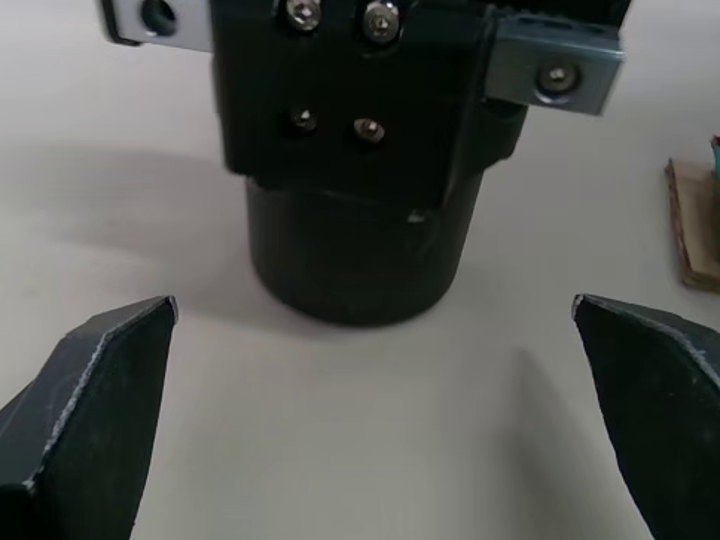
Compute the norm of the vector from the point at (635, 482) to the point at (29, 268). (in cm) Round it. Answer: Approx. 13 centimeters
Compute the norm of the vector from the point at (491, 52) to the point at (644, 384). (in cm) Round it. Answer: Approx. 5 centimeters
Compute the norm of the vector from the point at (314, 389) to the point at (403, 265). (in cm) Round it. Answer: Approx. 3 centimeters
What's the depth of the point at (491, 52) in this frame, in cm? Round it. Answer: Approx. 8 centimeters
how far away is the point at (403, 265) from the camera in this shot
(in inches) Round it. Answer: Approx. 4 inches
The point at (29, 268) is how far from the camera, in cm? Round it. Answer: Approx. 13 centimeters
